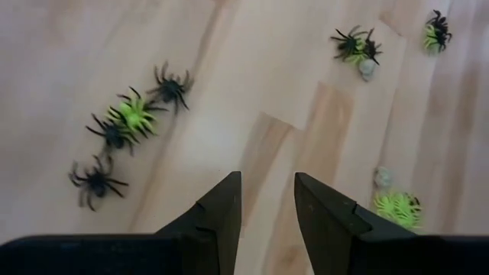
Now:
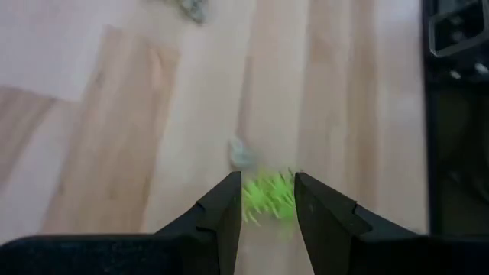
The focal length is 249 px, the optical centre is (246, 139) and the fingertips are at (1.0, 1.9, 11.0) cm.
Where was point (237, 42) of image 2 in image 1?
[386, 97]
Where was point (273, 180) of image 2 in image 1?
[399, 199]
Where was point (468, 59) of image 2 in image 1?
out of view
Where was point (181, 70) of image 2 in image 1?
[354, 114]
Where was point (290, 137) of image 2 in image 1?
[410, 171]
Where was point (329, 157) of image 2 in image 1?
[431, 189]
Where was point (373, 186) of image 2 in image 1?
[456, 215]
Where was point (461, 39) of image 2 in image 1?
out of view
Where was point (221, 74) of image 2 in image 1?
[375, 120]
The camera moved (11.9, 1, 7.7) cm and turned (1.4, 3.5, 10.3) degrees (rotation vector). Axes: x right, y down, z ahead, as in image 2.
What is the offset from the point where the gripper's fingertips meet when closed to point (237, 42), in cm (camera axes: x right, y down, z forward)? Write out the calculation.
In image 1: (386, 97)
Lens distortion: small
With the camera's turn undone = (386, 97) rotated by (-1.4, -3.5, -10.3) degrees = (357, 82)
Shift in x = 357 - 237 = 120 px
Pixels from centre = 357 - 246 = 111 px
Depth = (focal length * move right - pixels from centre * move ahead) / shift = (249 * 11.9 - 111 * 7.7) / 120 = (2963.1 - 854.7) / 120 = 2108.4 / 120 = 17.6 cm
Right of the camera = (x - centre x) * depth / focal length = (237 - 246) * 17.6 / 249 = -0.6 cm
Down from the camera = (y - centre y) * depth / focal length = (42 - 139) * 17.6 / 249 = -6.9 cm
From the fingertips = (right, down, depth) - fingertips = (-0.6, -6.9, 17.6) - (1.0, 1.9, 11.0) = (-1.6, -8.8, 6.6) cm
Between the fingers? no
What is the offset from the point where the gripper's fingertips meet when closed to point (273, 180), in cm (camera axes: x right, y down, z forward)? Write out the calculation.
In image 1: (399, 199)
Lens distortion: small
With the camera's turn undone = (399, 199) rotated by (-1.4, -3.5, -10.3) degrees = (388, 177)
Shift in x = 388 - 273 = 115 px
Pixels from centre = 388 - 246 = 142 px
Depth = (focal length * move right - pixels from centre * move ahead) / shift = (249 * 11.9 - 142 * 7.7) / 115 = (2963.1 - 1093.4) / 115 = 1869.7 / 115 = 16.3 cm
Right of the camera = (x - centre x) * depth / focal length = (273 - 246) * 16.3 / 249 = 1.8 cm
Down from the camera = (y - centre y) * depth / focal length = (180 - 139) * 16.3 / 249 = 2.7 cm
From the fingertips = (right, down, depth) - fingertips = (1.8, 2.7, 16.3) - (1.0, 1.9, 11.0) = (0.8, 0.8, 5.3) cm
Between the fingers? no
